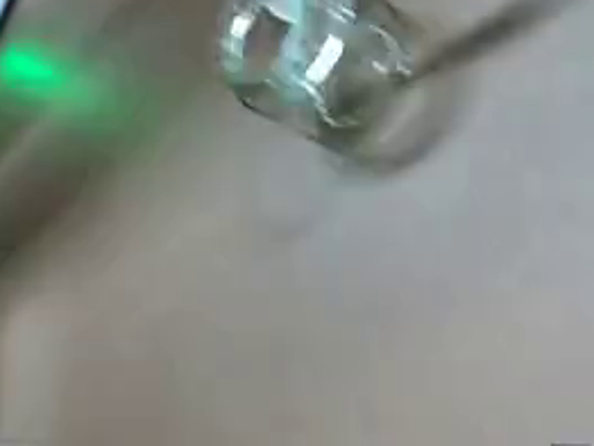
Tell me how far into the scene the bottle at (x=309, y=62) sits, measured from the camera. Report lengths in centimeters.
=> 40.6
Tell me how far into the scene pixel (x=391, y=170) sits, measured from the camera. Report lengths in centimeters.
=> 42.5
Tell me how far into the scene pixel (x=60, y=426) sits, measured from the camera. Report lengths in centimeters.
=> 58.7
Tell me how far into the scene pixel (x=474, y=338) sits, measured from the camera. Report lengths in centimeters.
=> 35.8
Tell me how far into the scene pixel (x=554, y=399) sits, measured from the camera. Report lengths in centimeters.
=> 32.3
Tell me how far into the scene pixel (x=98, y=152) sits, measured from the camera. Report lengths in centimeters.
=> 67.9
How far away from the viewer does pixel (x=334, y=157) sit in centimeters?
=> 46.2
